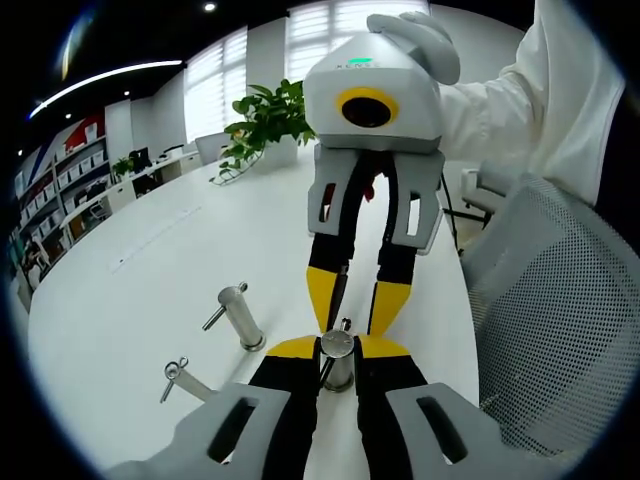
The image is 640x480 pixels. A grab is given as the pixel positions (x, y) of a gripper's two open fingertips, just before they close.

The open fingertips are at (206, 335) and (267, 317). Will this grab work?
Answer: Yes

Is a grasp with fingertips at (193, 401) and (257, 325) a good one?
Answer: No

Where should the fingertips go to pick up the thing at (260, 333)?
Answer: [[219, 359], [251, 296]]

